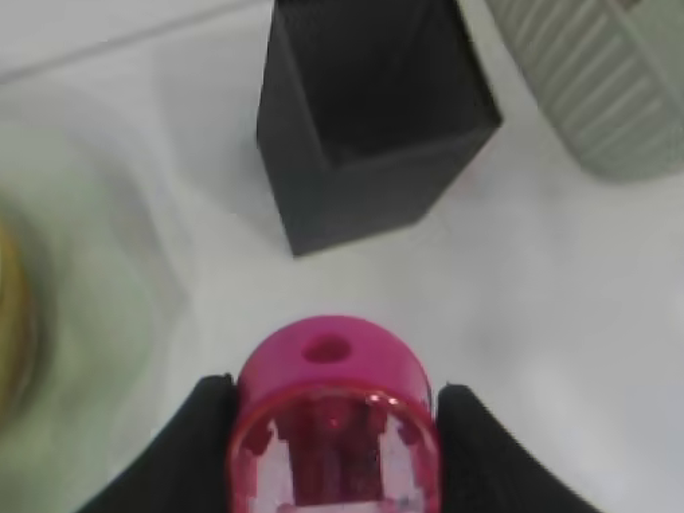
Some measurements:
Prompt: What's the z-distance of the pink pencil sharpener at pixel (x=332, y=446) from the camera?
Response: 105mm

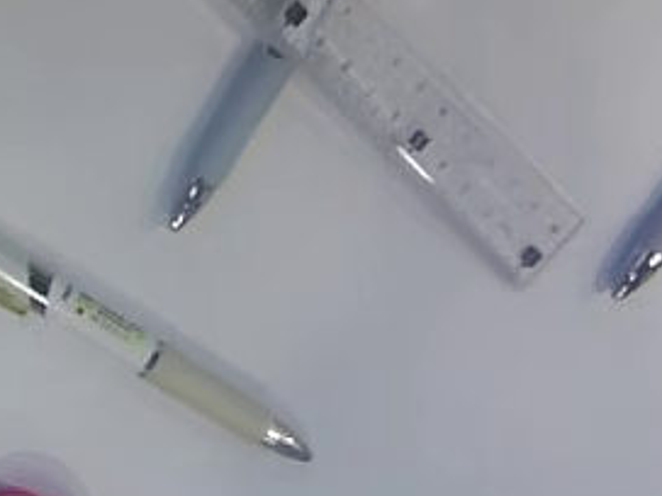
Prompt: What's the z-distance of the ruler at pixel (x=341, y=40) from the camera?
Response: 329mm

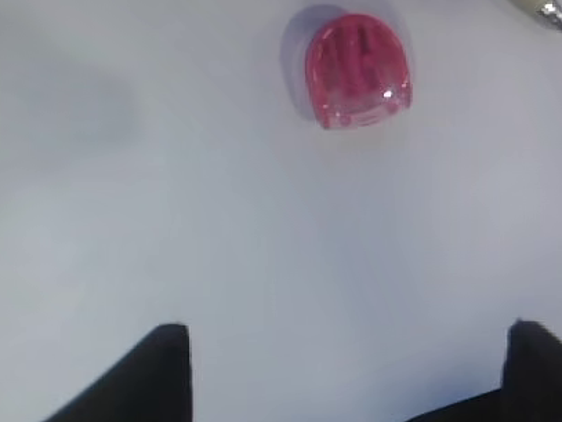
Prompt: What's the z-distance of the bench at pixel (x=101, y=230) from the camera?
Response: 261mm

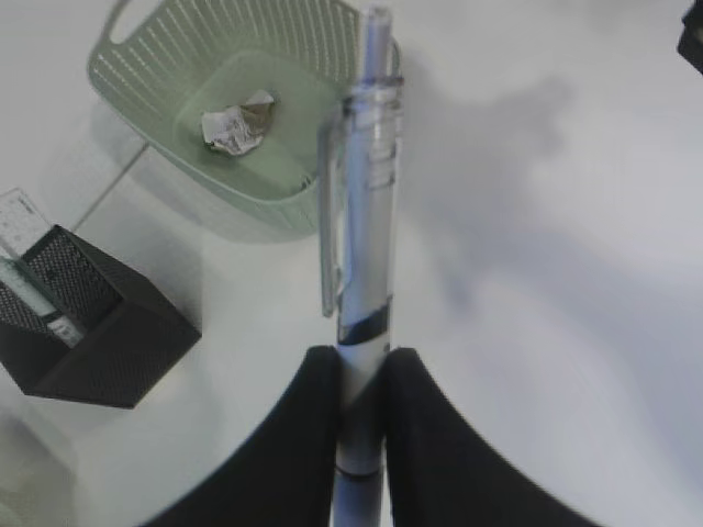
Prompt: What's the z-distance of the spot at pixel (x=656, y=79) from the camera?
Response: 423mm

